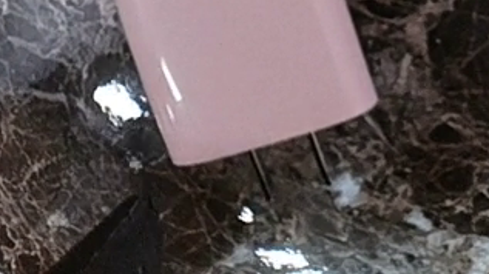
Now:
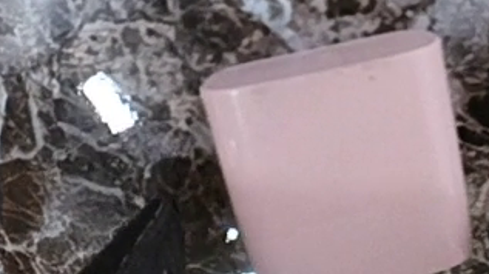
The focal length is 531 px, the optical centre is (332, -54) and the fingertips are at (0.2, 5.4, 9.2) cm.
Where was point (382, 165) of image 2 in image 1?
[261, 5]
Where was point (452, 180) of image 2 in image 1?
[334, 18]
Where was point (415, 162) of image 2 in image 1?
out of view
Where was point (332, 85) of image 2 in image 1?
out of view
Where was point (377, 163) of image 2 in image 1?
[256, 4]
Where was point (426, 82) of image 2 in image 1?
out of view
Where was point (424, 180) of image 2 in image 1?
[302, 16]
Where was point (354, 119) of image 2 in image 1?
out of view
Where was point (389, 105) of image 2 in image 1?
out of view
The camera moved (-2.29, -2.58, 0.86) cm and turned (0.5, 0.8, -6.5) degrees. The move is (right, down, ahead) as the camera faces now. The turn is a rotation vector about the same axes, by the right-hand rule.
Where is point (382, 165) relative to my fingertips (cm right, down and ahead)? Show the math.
Match in image 1: (261, 5)
Lens distortion: too large to triangulate
Depth by eye ≈ 8.1 cm
Right of the camera ≈ 0.8 cm
Down from the camera ≈ 3.5 cm
From the fingertips = (right, down, depth) − fingertips = (0.8, 3.5, 8.1) − (0.2, 5.4, 9.2) = (0.6, -1.9, -1.1) cm
Between the fingers? no
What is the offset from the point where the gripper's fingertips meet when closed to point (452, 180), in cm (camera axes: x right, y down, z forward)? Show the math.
Match in image 1: (334, 18)
Lens distortion: too large to triangulate
Depth by eye ≈ 8.2 cm
Right of the camera ≈ 2.0 cm
Down from the camera ≈ 4.0 cm
From the fingertips = (right, down, depth) − fingertips = (2.0, 4.0, 8.2) − (0.2, 5.4, 9.2) = (1.8, -1.4, -1.0) cm
Between the fingers? maybe
